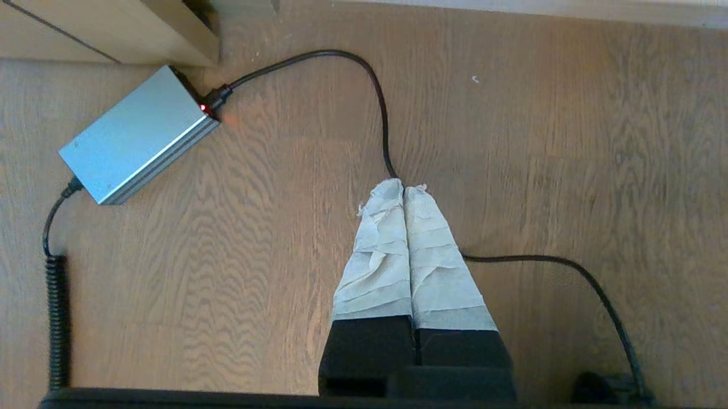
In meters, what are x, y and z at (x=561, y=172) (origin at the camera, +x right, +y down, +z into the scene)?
(0.326, -0.059, 0.606)

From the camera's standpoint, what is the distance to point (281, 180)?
2.018 ft

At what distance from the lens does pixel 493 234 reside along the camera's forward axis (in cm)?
61.0

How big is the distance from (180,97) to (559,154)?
60.2cm

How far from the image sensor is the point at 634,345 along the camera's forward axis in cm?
60.7

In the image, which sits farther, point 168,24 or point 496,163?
point 496,163

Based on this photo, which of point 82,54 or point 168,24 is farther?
point 82,54

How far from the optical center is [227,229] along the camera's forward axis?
0.618m

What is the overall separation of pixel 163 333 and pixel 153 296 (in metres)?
0.064

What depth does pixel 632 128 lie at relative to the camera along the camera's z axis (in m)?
0.603

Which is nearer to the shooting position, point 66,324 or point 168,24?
point 168,24

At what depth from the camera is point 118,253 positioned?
62.4 cm

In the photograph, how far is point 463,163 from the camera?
60.9 cm

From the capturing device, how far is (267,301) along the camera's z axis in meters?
0.619

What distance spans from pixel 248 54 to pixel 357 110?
0.203m

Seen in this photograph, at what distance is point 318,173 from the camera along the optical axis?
61.4cm

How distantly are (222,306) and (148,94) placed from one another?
1.165 ft

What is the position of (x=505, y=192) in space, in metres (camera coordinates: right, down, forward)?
(0.233, -0.028, 0.609)

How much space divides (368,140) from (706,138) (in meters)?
0.552

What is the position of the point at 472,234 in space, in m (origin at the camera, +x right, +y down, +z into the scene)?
(0.179, 0.042, 0.611)

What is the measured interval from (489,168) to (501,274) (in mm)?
174
